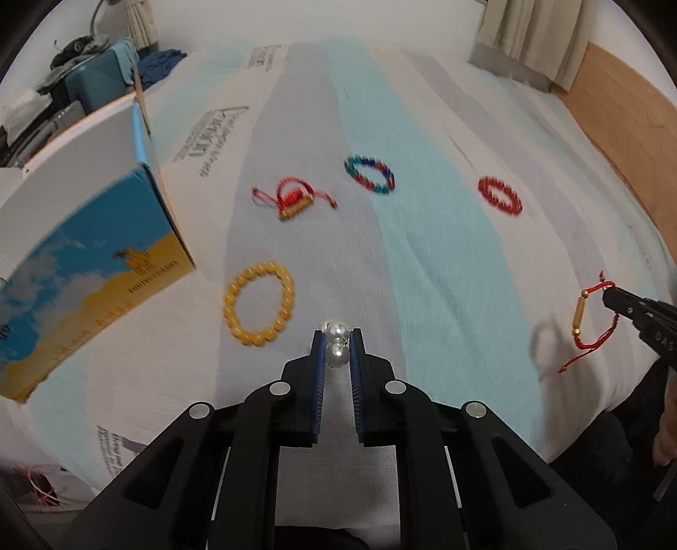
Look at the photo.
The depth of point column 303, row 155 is 31.9 cm.
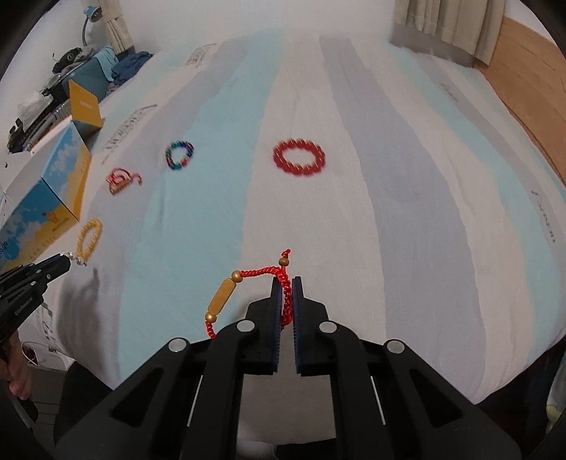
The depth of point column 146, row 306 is 19.3 cm.
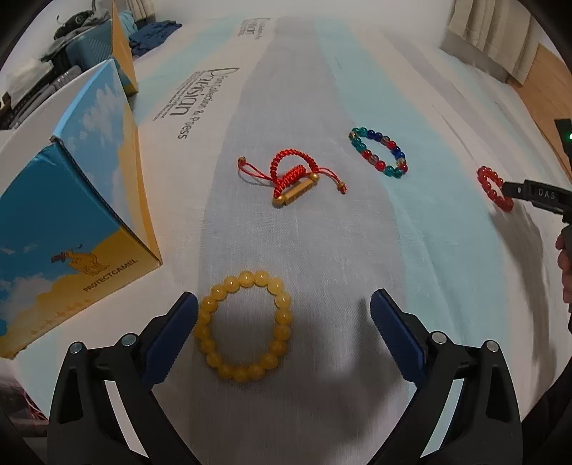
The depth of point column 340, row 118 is 23.4 cm.
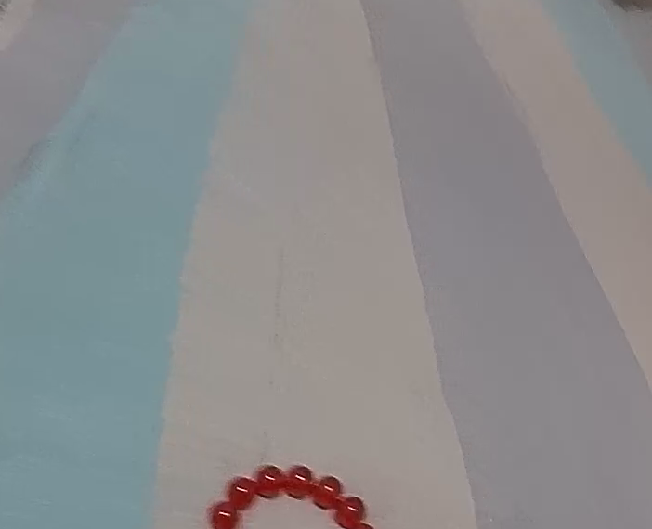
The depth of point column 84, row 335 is 29.3 cm.
